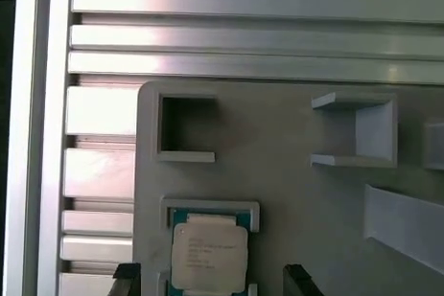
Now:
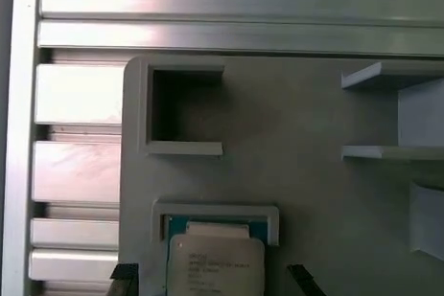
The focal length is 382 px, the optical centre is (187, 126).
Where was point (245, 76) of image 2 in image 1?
[235, 98]
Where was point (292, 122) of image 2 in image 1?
[271, 135]
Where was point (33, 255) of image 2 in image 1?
[64, 240]
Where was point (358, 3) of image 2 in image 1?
[326, 39]
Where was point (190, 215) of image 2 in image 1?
[190, 208]
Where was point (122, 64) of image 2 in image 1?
[136, 87]
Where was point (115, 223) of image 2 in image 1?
[130, 215]
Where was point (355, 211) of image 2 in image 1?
[321, 206]
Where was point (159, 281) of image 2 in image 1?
[165, 260]
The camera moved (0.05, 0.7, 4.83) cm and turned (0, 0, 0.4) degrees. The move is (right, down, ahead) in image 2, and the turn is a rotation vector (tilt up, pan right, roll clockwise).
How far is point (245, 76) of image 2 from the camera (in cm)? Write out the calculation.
Match in image 1: (235, 98)
Lens distortion: small
Without the rotation = (235, 98) rotated by (0, 0, -0.4) degrees = (235, 98)
Shift in y = 98 - 76 = 22 px
Pixels from centre = 98 - 126 = -28 px
Depth = (focal length * move down - pixels from centre * move ahead) / shift = (382 * 0.7 - (-28) * 4.83) / 22 = (267.4 - (-135.24)) / 22 = 402.64 / 22 = 18.3 cm
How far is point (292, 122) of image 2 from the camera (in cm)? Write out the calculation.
Match in image 1: (271, 135)
Lens distortion: small
Without the rotation = (271, 135) rotated by (0, 0, -0.4) degrees = (271, 134)
Shift in x = 271 - 292 = -21 px
Pixels from centre = 271 - 187 = 84 px
Depth = (focal length * move right - pixels from centre * move ahead) / shift = (382 * 0.05 - 84 * 4.83) / (-21) = (19.1 - 405.72) / (-21) = -386.62 / (-21) = 18.4 cm
